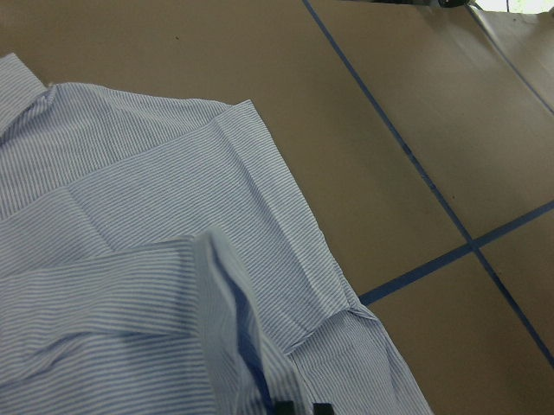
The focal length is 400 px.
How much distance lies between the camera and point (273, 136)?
15.89 inches

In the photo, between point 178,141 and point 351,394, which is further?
point 178,141

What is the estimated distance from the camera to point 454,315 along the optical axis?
0.37 meters

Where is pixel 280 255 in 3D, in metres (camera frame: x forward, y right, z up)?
(0.330, 0.003, -0.037)

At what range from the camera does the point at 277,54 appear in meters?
0.47

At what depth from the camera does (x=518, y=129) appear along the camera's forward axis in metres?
0.61

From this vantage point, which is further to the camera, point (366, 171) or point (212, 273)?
point (366, 171)

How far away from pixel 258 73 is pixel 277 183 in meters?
0.15

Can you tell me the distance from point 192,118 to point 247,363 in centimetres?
25.2

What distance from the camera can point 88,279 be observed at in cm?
25.6

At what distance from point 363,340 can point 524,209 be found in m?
0.32

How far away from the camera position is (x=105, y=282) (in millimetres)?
254

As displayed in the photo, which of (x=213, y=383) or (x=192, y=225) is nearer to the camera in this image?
(x=213, y=383)

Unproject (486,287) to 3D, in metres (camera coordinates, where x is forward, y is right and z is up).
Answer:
(0.408, 0.212, -0.079)

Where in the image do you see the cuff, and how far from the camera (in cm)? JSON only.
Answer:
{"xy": [229, 321], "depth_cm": 20.4}

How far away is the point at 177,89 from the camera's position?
38.6 cm

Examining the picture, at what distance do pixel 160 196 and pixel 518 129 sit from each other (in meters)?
0.55

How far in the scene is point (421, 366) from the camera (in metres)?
0.33
